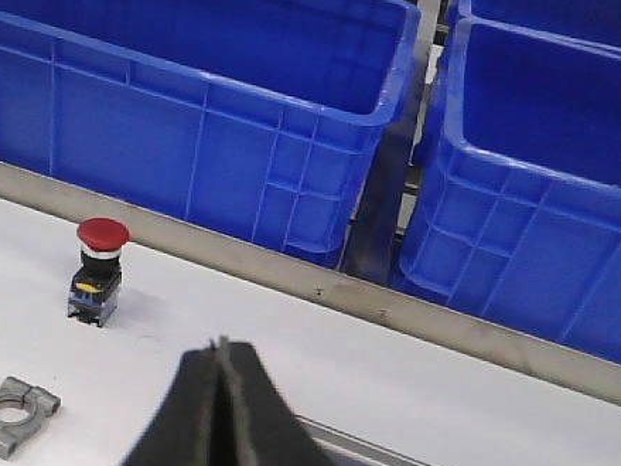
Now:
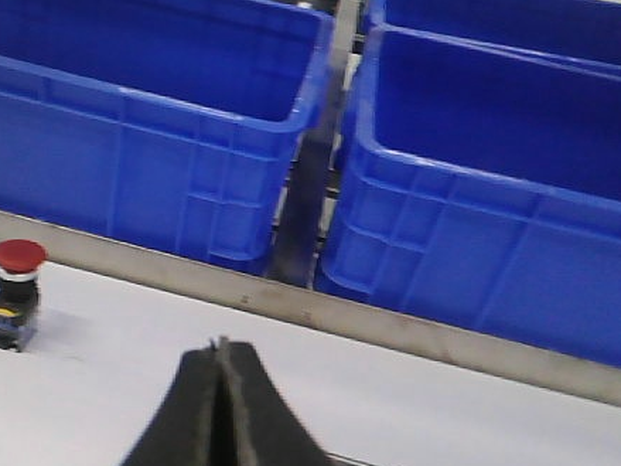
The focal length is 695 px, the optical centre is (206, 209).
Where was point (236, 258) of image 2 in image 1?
[312, 250]
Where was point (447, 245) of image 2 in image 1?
[534, 250]
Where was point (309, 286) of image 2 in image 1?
[385, 284]
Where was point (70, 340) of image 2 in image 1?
[146, 320]
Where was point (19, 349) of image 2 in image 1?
[99, 324]
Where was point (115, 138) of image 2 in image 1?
[199, 123]
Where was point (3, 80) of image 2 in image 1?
[94, 61]
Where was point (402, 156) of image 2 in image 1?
[492, 156]
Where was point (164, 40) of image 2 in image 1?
[246, 26]
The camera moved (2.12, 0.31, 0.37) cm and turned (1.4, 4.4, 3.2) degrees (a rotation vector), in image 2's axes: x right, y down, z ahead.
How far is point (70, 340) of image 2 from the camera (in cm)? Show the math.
In image 1: (146, 320)
Lens distortion: small
With the camera's turn undone = (146, 320) rotated by (-1.4, -4.4, -3.2) degrees = (98, 343)
Shift in x = 98 - 70 = 28 px
Pixels from centre = 98 - 206 = -108 px
Depth = (focal length * move right - pixels from centre * move ahead) / shift = (695 * 2.12 - (-108) * 0.37) / 28 = (1473.4 - (-39.96)) / 28 = 1513.36 / 28 = 54.0 cm
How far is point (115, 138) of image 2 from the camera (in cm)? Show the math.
In image 1: (199, 123)
Lens distortion: small
With the camera's turn undone = (199, 123) rotated by (-1.4, -4.4, -3.2) degrees = (141, 142)
Shift in x = 141 - 115 = 26 px
Pixels from centre = 141 - 206 = -65 px
Depth = (focal length * move right - pixels from centre * move ahead) / shift = (695 * 2.12 - (-65) * 0.37) / 26 = (1473.4 - (-24.05)) / 26 = 1497.45 / 26 = 57.6 cm
